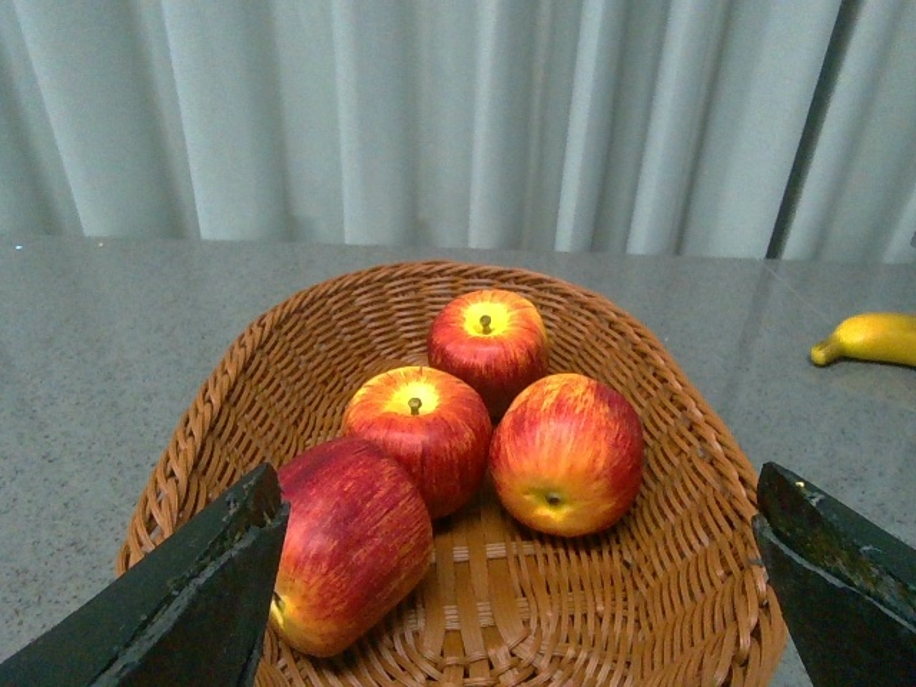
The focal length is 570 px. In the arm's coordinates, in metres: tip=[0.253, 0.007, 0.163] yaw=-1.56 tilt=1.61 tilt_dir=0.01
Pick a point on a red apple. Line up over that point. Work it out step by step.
Red apple: at (421, 414)
Spot straight below the gripper: below the image
Gap right in the image ~ -0.022 m
Gap up in the image ~ 0.129 m
Image right, in the arm's axes = (cos(yaw), sin(yaw)) = (cos(-1.56), sin(-1.56)) = (0.011, -1.000)
Image up, in the arm's axes = (-sin(yaw), cos(yaw)) = (1.000, 0.011)
Move = gap right * image right + gap up * image up = -0.022 * (0.011, -1.000) + 0.129 * (1.000, 0.011) = (0.129, 0.023) m
Target = tip + move = (0.253, 0.007) + (0.129, 0.023) = (0.382, 0.030) m
Distance to move = sqrt(0.129**2 + 0.023**2) = 0.131 m
Lined up before moving (within 0.02 m)? 0.131 >= 0.02, so no
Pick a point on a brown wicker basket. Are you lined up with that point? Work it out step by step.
Brown wicker basket: at (660, 600)
Spot straight below the gripper: below the image
Gap right in the image ~ 0.076 m
Gap up in the image ~ 0.073 m
Image right, in the arm's axes = (cos(yaw), sin(yaw)) = (cos(-1.56), sin(-1.56)) = (0.011, -1.000)
Image up, in the arm's axes = (-sin(yaw), cos(yaw)) = (1.000, 0.011)
Move = gap right * image right + gap up * image up = 0.076 * (0.011, -1.000) + 0.073 * (1.000, 0.011) = (0.074, -0.075) m
Target = tip + move = (0.253, 0.007) + (0.074, -0.075) = (0.327, -0.068) m
Distance to move = sqrt(0.074**2 + (-0.075)**2) = 0.105 m
Lined up (within 0.02 m)? 0.105 >= 0.02, so no
